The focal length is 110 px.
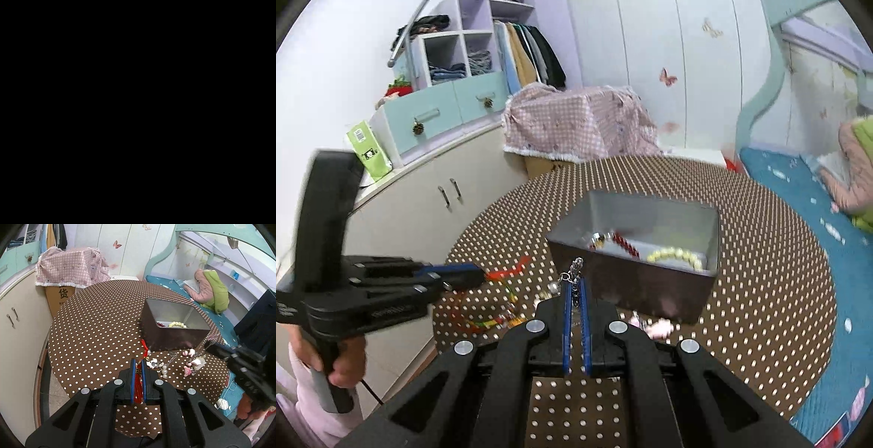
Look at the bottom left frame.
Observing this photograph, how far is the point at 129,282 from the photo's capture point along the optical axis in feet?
1.445

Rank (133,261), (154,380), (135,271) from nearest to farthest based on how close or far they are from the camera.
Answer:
1. (154,380)
2. (133,261)
3. (135,271)

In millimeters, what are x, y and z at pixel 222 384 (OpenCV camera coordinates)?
(209, 122, 178)

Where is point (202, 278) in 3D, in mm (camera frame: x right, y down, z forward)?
(877, -768, 1100)

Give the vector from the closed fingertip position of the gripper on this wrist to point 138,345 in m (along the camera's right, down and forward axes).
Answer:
(0.002, -0.013, 0.084)

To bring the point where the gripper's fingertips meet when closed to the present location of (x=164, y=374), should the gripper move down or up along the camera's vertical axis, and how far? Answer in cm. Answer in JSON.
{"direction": "down", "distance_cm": 3.5}

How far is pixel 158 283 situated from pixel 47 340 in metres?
1.559

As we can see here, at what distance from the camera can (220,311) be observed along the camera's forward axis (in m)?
1.118

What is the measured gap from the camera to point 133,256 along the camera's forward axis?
1.220 metres

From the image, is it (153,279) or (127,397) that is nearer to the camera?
(127,397)

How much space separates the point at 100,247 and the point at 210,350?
1.612 meters

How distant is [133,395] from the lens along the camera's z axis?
71mm

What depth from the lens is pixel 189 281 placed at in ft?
4.250

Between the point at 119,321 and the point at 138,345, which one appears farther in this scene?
the point at 119,321

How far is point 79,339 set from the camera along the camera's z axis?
194mm

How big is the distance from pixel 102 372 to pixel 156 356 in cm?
10.7

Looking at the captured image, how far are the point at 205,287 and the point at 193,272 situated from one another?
708 mm

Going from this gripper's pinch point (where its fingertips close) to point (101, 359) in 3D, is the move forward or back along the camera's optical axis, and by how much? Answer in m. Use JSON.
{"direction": "forward", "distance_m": 0.046}

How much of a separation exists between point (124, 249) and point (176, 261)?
844 millimetres

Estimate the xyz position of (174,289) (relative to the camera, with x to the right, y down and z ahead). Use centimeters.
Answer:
(50.8, -63.6, 132.1)

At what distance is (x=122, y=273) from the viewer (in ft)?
4.577

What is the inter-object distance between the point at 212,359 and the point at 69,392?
0.324 meters

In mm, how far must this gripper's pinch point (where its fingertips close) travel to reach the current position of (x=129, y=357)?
64

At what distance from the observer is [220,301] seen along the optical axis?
40.10 inches

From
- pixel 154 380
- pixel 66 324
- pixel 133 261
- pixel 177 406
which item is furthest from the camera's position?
pixel 133 261

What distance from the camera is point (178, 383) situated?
171 millimetres
